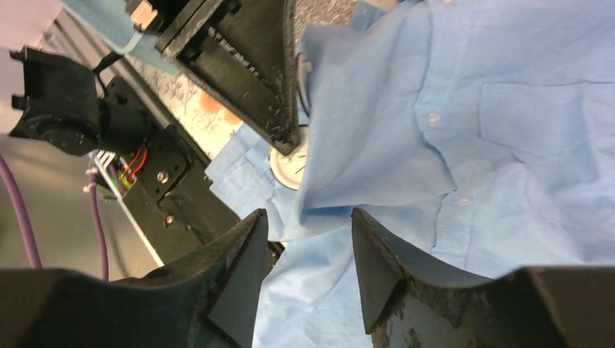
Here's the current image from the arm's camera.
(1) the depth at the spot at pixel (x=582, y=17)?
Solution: 242 mm
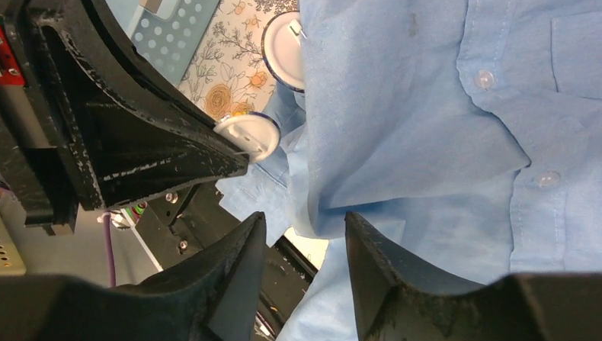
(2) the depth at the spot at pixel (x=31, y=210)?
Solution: 140 mm
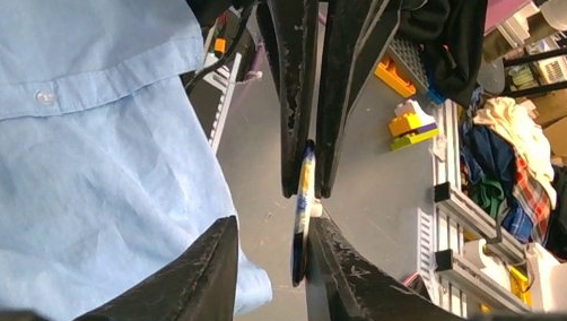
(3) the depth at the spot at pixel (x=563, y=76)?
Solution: 3099 mm
